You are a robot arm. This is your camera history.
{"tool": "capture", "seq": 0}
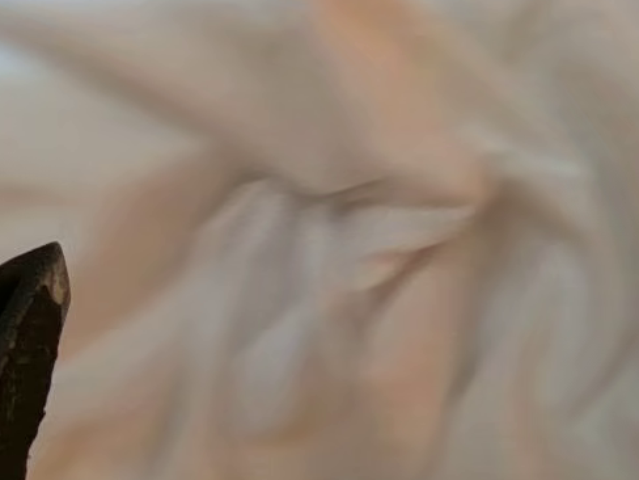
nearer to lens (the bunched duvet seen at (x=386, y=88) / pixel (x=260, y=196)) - pixel (x=260, y=196)
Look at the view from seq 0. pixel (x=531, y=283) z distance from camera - 330 mm
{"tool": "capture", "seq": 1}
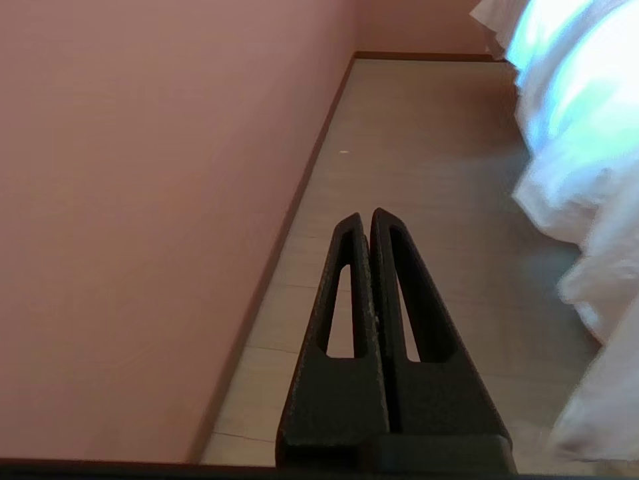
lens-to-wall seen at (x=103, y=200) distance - 476 mm
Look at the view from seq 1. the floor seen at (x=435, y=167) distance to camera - 1573 mm
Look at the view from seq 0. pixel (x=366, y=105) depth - 312 mm
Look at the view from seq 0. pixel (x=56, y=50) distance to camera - 268 mm
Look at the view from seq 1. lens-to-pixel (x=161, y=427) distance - 638 mm
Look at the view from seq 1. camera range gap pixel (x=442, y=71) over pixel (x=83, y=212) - 1974 mm
